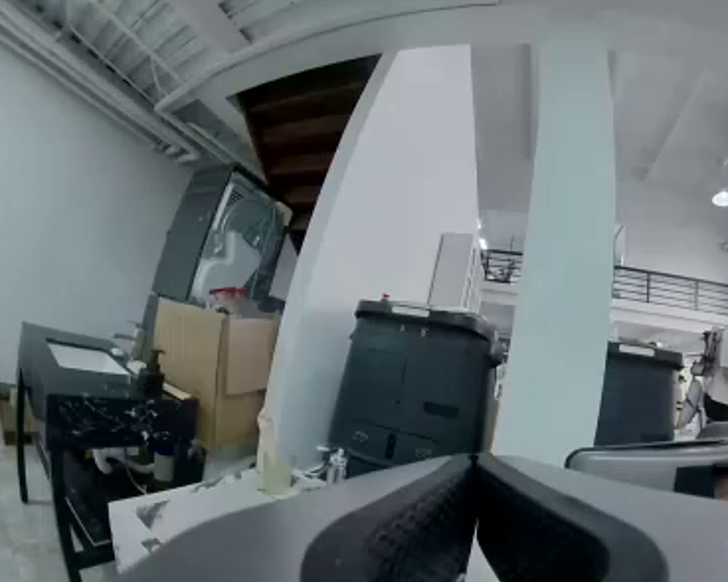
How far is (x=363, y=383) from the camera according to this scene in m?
1.054

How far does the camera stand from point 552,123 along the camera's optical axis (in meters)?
0.651

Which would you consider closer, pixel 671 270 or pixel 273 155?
pixel 273 155

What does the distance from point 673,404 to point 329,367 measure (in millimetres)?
1362

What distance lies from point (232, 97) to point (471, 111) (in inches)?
89.40

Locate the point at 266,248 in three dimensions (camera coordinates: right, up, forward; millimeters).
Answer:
(-653, 279, 2059)

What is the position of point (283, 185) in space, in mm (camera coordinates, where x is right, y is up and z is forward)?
(-761, 959, 2797)

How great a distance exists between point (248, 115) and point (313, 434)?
95.49 inches

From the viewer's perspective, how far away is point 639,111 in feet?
9.242

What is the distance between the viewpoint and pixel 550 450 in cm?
47.3

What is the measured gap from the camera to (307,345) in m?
1.201

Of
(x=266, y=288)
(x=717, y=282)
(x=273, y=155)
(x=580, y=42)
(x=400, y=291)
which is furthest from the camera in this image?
(x=717, y=282)

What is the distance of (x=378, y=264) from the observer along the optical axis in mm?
1607

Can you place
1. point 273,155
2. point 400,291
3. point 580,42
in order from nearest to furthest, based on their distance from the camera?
point 580,42, point 400,291, point 273,155

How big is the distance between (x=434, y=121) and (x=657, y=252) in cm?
560.8

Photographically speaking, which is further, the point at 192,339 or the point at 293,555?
the point at 192,339

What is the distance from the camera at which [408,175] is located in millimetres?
1769

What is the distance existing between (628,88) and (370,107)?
13.820 ft

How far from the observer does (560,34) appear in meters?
0.728

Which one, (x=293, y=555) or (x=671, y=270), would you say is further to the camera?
(x=671, y=270)

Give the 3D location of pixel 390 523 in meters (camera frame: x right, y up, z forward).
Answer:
(0.003, -0.056, 0.062)

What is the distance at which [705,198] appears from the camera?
10.272 ft

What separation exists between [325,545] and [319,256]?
1175mm
